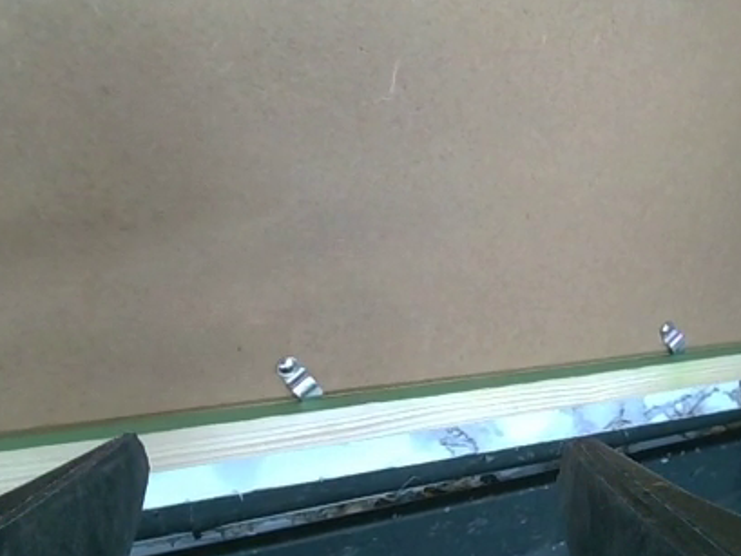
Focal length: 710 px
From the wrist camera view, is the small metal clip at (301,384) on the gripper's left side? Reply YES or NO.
YES
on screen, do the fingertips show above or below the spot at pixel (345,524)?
above
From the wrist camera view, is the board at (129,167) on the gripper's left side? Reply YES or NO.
YES
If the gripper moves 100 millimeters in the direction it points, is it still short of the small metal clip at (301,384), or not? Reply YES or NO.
NO
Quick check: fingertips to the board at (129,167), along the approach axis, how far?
9.0 centimeters
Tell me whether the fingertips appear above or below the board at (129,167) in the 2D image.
below
